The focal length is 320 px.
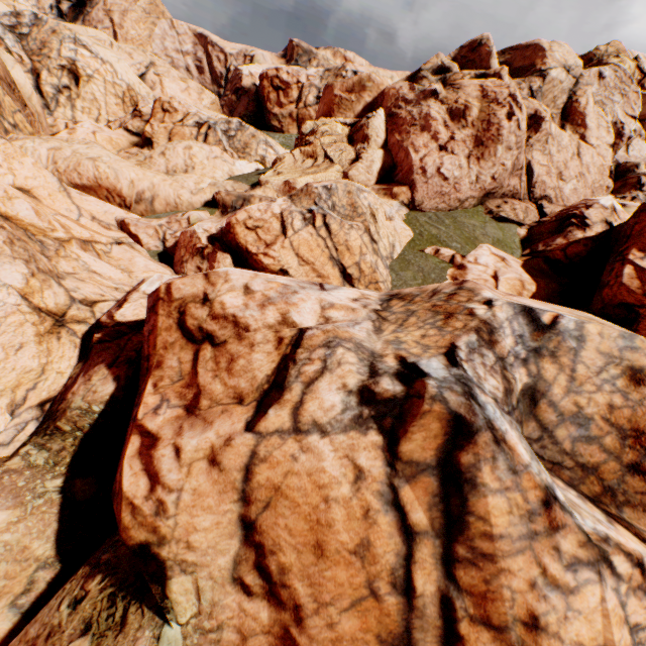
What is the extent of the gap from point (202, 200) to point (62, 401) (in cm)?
1043

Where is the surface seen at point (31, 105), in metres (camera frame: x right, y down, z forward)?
(-20.45, -15.28, 22.69)

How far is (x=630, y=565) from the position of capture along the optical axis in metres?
3.82

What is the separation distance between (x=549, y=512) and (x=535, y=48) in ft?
77.3

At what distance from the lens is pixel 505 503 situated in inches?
152

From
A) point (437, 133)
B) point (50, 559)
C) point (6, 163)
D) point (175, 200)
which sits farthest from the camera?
point (437, 133)

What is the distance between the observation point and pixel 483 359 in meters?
5.05

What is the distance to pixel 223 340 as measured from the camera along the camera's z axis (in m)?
5.83

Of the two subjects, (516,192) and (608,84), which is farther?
(608,84)

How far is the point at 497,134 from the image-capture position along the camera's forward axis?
14422mm

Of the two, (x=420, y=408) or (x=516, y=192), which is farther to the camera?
(x=516, y=192)

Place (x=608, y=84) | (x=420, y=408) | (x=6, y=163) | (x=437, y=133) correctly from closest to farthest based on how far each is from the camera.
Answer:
(x=420, y=408), (x=6, y=163), (x=437, y=133), (x=608, y=84)

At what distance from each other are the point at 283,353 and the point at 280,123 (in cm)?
7469

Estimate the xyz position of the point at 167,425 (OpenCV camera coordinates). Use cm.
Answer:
(-254, 167, 526)

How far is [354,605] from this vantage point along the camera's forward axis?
158 inches

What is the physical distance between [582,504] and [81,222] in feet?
51.7

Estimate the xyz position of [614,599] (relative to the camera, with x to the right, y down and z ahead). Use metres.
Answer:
(3.37, 3.20, 3.74)

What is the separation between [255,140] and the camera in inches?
1258

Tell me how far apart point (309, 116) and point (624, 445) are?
248ft

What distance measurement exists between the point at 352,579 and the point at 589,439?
3928 millimetres

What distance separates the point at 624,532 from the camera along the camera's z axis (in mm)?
4078

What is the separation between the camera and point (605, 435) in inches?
186

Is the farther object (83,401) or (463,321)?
(83,401)
